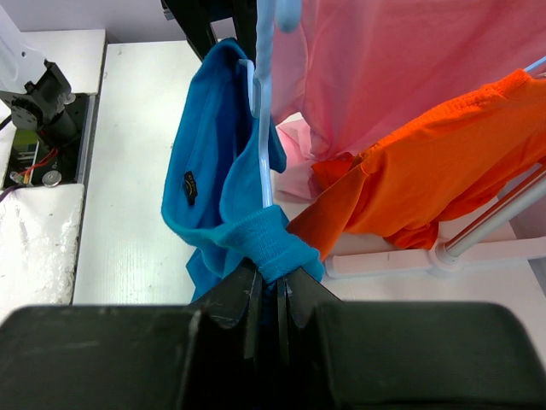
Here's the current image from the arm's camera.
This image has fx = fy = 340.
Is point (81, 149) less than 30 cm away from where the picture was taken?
no
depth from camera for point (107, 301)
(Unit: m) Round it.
approx. 0.47 m
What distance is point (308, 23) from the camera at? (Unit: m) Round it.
approx. 0.35 m
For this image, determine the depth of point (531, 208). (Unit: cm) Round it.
approx. 56 cm
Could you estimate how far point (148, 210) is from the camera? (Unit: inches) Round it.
approx. 21 in
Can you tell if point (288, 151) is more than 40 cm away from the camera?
yes
